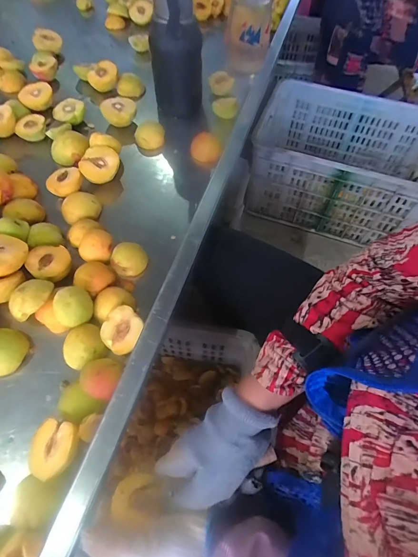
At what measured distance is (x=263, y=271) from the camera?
1.661ft

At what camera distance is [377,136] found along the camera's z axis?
2.838 ft

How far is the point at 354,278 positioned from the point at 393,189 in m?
0.565

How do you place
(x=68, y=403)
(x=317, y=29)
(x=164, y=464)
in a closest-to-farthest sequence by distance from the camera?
1. (x=164, y=464)
2. (x=68, y=403)
3. (x=317, y=29)

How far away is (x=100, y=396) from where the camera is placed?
0.377 metres

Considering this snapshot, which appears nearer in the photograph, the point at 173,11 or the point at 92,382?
the point at 92,382

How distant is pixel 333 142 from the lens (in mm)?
928

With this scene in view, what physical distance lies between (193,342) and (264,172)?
49.9cm

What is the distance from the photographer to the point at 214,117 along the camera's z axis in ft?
2.154

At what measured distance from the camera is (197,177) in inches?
23.50

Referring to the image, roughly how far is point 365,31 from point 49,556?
0.960 m

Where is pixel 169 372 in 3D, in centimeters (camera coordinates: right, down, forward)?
(-8.6, 20.7, 70.0)

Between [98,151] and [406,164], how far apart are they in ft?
2.776

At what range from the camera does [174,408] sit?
64.3 centimetres

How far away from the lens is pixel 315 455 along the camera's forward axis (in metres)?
0.307

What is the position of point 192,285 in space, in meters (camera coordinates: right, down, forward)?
(-0.027, 0.011, 0.525)

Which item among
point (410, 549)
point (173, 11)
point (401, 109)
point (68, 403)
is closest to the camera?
point (410, 549)

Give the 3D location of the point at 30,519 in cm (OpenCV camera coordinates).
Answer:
(-17.5, 23.7, 31.4)

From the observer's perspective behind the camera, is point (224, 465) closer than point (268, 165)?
Yes

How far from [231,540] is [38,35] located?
103.9 centimetres

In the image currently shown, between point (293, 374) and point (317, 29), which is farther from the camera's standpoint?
point (317, 29)

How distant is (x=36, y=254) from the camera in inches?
18.04

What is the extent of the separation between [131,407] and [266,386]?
0.521ft
